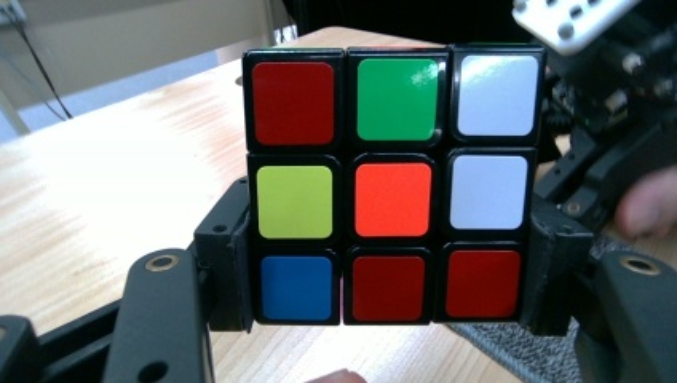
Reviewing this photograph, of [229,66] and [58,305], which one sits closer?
[58,305]

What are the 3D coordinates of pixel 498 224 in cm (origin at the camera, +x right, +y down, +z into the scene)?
(3.7, 0.7, 7.9)

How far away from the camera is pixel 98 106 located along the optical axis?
4.491 ft

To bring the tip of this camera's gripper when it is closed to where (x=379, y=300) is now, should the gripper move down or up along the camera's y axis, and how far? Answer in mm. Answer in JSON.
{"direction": "down", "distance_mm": 25}

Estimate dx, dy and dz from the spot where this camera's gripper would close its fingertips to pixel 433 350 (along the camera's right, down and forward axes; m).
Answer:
(0.036, 0.075, 0.055)

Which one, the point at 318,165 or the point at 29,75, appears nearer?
the point at 318,165

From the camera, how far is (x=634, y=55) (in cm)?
14.4

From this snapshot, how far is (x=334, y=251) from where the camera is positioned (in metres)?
0.082

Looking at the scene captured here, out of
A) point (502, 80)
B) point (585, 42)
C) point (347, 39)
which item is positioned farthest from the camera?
point (347, 39)

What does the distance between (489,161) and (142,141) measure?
0.347 metres

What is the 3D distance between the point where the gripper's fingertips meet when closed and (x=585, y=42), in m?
0.115

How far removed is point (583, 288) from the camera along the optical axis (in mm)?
70

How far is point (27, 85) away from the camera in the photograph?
1172 millimetres

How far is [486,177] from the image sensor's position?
7.7 centimetres

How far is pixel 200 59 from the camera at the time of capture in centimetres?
169.4

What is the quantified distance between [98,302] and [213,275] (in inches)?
6.68

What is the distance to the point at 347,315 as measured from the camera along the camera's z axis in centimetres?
8.5

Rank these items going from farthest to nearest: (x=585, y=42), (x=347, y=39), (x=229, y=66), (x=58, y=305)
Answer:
(x=347, y=39) > (x=229, y=66) > (x=58, y=305) > (x=585, y=42)

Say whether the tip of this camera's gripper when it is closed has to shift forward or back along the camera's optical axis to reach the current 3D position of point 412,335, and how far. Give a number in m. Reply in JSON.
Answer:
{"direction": "forward", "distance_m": 0.061}

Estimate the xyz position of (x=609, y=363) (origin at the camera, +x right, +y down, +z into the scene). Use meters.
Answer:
(0.050, 0.032, 0.064)

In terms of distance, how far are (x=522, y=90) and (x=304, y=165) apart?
5.0 cm

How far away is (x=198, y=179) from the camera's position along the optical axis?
28.5 centimetres

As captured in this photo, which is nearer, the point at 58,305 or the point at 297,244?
the point at 297,244

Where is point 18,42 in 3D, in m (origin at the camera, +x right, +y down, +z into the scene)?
(-1.029, -0.481, 1.110)

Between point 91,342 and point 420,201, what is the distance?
72 mm

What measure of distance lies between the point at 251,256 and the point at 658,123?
178 mm
